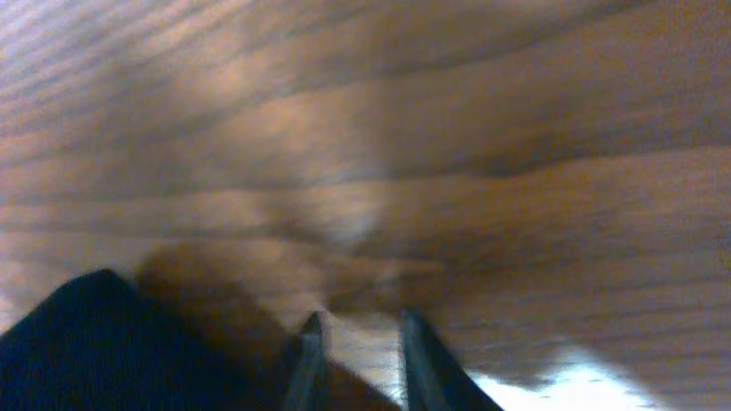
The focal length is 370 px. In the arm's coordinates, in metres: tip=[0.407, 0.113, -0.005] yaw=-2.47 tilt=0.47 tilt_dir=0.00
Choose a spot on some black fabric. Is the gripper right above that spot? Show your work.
Black fabric: at (99, 354)
Going straight down, the gripper lands at: (370, 329)
Error right in the image ≈ -0.069 m
Error up in the image ≈ -0.009 m
Image right, in the arm's axes = (cos(yaw), sin(yaw)) = (cos(-2.47), sin(-2.47)) = (-0.783, -0.622)
Image up, in the arm's axes = (-sin(yaw), cos(yaw)) = (0.622, -0.783)
Move = error right * image right + error up * image up = -0.069 * (-0.783, -0.622) + (-0.009) * (0.622, -0.783) = (0.048, 0.050) m
Goal = tip + move = (0.407, 0.113) + (0.048, 0.050) = (0.455, 0.163) m
Length of the move = sqrt(0.048^2 + 0.050^2) = 0.069 m
Lined up (within 0.02 m)? 0.069 >= 0.02, so no
